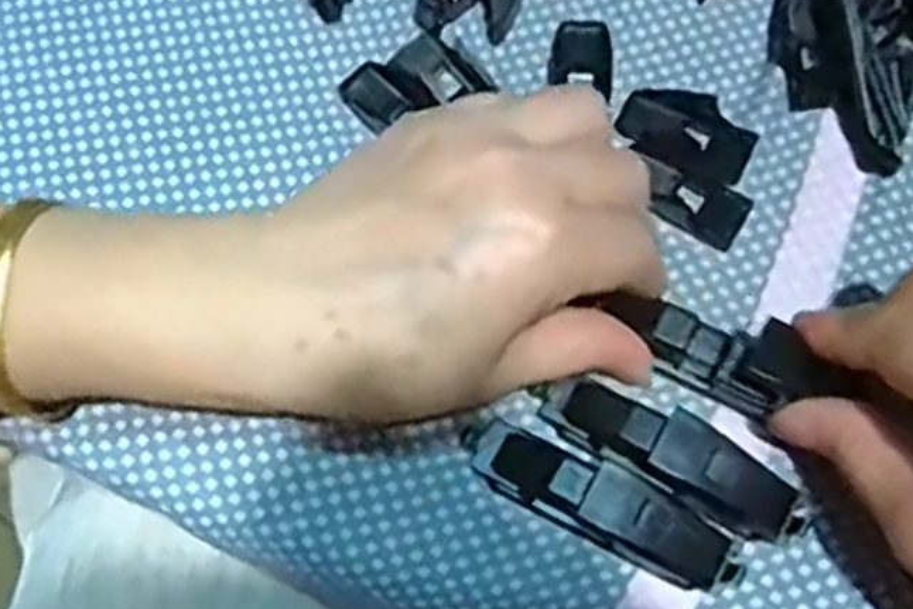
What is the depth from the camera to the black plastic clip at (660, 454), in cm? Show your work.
Edges: (550, 386), (804, 530)
True size across the line of sight ≈ 7.9 cm
Apparent size = √((804 − 550)² + (530 − 386)²) = 292 px
Focal length ≈ 1070 px
Distance from the camera = focal length × true size ÷ apparent size = 1070 × 7.9 ÷ 292 = 28.9 cm
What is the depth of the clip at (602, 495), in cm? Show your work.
Edges: (463, 431), (741, 574)
True size across the line of sight ≈ 8.4 cm
Apparent size = √((741 − 463)² + (574 − 431)²) = 313 px
Distance from the camera = focal length × true size ÷ apparent size = 1070 × 8.4 ÷ 313 = 28.7 cm
